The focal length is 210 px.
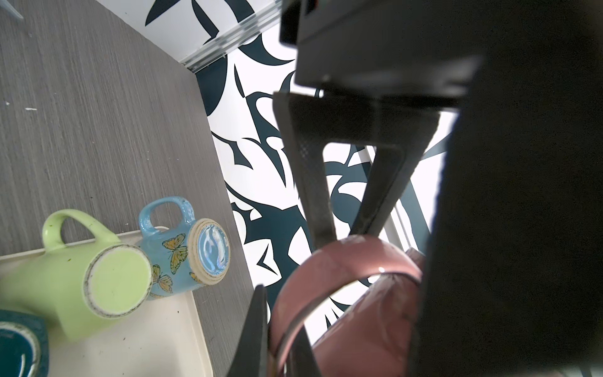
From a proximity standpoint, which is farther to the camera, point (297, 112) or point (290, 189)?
point (290, 189)

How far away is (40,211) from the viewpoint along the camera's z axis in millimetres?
229

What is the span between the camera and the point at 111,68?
0.369 metres

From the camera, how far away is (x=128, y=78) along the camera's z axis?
0.397m

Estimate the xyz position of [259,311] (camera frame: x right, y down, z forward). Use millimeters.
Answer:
(-10, 39, 73)

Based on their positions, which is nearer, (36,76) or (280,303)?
(280,303)

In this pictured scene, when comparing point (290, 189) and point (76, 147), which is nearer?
point (76, 147)

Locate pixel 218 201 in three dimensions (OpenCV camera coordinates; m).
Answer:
(-0.179, 0.026, 0.541)

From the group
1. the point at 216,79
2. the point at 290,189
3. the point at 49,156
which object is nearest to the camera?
the point at 49,156

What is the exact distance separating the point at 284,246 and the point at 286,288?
1.758 ft

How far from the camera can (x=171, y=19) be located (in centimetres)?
52.6

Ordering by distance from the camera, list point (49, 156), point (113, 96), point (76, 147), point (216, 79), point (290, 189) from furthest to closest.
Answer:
point (216, 79) → point (290, 189) → point (113, 96) → point (76, 147) → point (49, 156)

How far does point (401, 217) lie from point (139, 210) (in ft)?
1.728

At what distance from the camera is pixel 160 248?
0.271 m

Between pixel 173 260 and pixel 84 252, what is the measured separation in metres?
0.094

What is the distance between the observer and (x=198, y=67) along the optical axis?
2.156 ft

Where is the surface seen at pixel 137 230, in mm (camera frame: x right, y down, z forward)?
(-230, 57, 323)

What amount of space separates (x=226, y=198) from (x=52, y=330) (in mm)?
422

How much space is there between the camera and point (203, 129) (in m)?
0.582

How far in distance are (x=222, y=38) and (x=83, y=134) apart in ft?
1.578

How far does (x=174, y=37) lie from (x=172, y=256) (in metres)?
0.584

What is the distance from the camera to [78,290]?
160 millimetres

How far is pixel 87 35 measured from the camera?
345 mm
